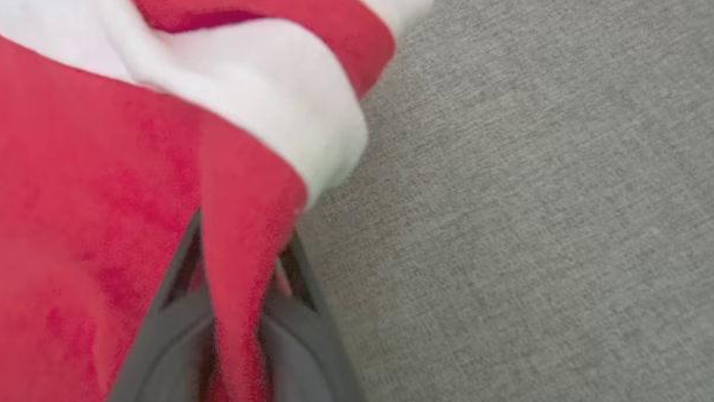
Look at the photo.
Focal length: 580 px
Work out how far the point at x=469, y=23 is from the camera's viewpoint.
approximately 179 millimeters
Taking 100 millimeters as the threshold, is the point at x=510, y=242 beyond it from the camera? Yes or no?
yes
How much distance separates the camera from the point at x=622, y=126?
approximately 160 millimeters
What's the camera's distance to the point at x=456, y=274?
approximately 150 millimeters
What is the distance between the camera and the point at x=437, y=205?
approximately 158 millimeters
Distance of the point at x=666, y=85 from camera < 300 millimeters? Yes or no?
yes
